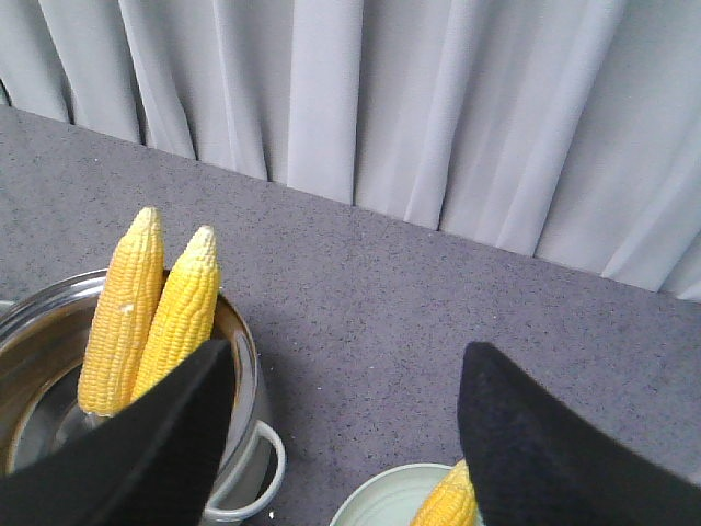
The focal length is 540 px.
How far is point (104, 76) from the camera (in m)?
0.759
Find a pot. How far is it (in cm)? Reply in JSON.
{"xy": [45, 329], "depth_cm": 47.0}
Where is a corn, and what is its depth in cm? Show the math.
Position in the image: (127, 301)
Edge pixels: (96, 412), (154, 209)
Size in the image = sqrt((154 - 96)**2 + (412 - 209)**2) = 211 px
Real size ~ 17.5 cm
Depth = focal length * real size / size in the image = 540 * 17.5 / 211 = 44.8 cm
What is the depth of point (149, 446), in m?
0.075
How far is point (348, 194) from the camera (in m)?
0.749
